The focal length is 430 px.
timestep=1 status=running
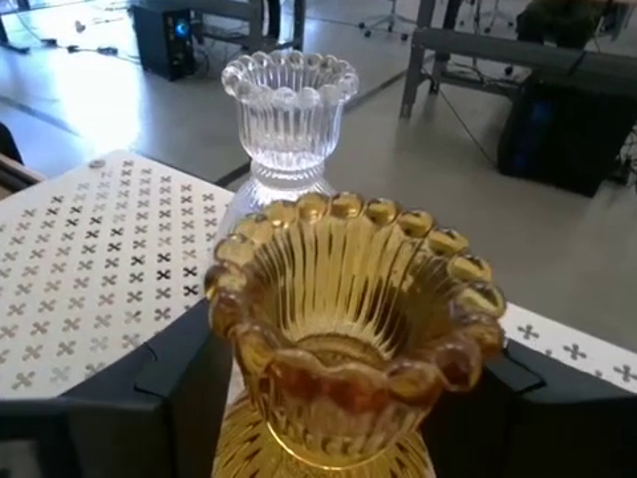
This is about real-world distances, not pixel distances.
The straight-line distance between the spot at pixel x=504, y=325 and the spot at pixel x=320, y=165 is 96 millimeters.
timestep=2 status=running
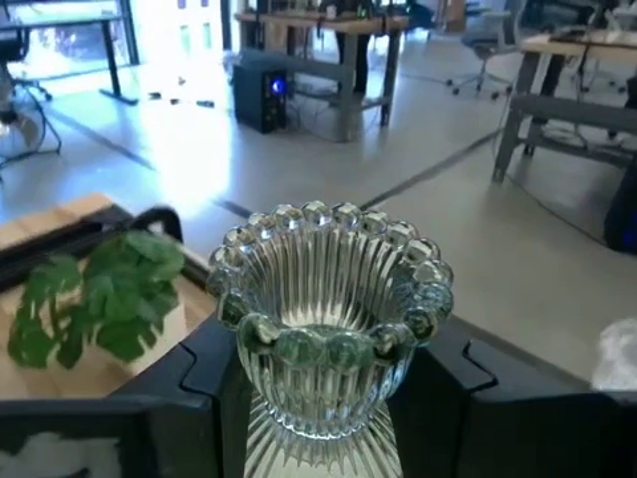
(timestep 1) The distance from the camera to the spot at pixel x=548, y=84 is 2036 millimeters.
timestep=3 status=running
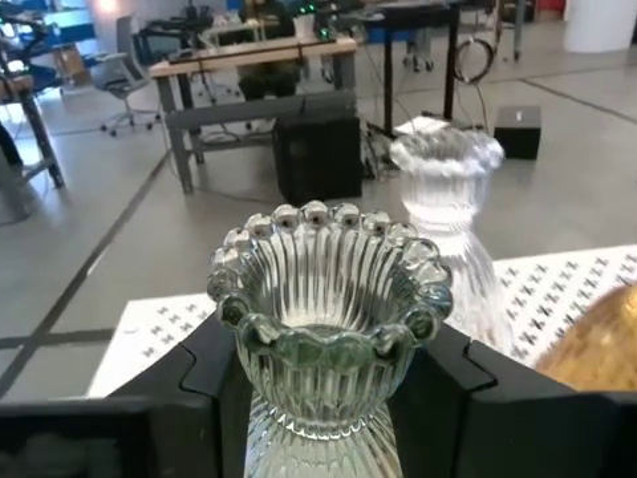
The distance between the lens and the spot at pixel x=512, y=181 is 2629 millimeters.
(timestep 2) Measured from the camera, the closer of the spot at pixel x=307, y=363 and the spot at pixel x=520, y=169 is the spot at pixel x=307, y=363.
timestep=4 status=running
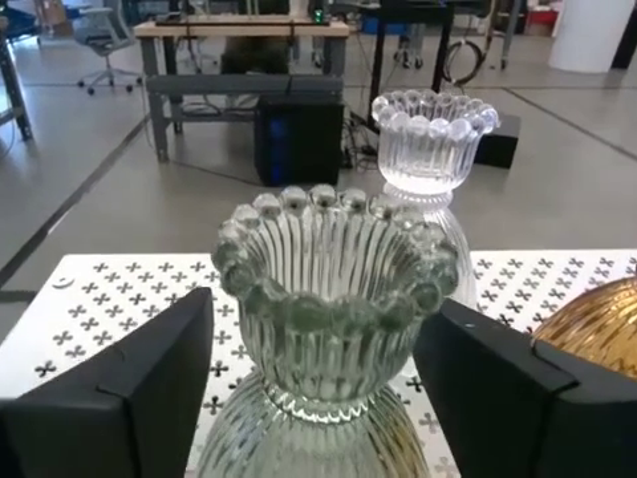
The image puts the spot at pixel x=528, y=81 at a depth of 4834 millimeters.
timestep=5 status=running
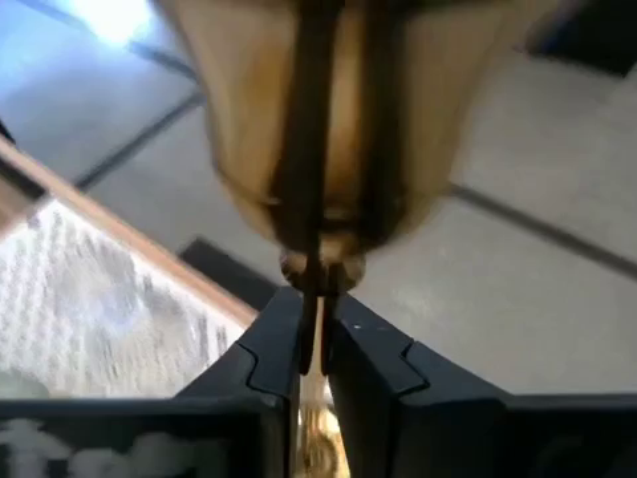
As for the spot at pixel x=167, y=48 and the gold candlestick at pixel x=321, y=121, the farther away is the spot at pixel x=167, y=48.
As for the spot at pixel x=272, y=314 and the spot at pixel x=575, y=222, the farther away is the spot at pixel x=575, y=222.
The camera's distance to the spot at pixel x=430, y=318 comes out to 1353 millimeters.
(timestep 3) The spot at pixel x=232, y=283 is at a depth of 74 millimeters.
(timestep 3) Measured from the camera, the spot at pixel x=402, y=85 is 4488 millimeters away.
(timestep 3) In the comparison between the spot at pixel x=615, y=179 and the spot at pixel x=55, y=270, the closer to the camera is the spot at pixel x=55, y=270.
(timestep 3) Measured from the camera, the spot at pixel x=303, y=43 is 2553 millimeters away.
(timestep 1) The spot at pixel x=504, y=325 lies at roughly 169 millimeters from the camera.
